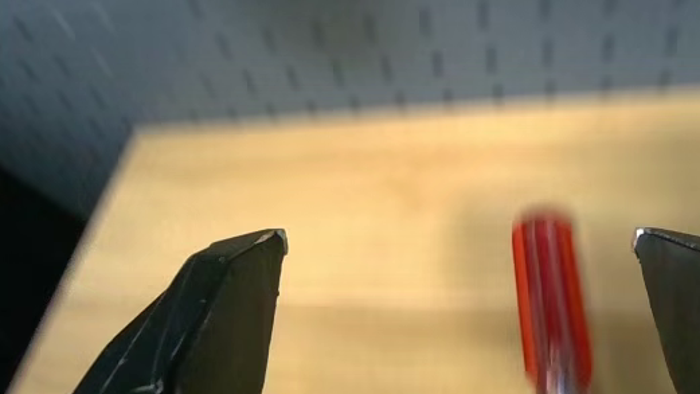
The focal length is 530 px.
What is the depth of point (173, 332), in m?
0.066
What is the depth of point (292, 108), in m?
0.302
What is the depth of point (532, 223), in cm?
20.1
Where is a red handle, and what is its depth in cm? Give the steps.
Pixel: (554, 322)
Edge pixels: (521, 345), (589, 337)
Size in pixels = √((589 - 521)² + (345 - 337)²) = 68 px
True size ≈ 2.3 cm
Distance from the camera = focal length × true size / size in pixels = 530 × 2.3 / 68 = 17.9 cm
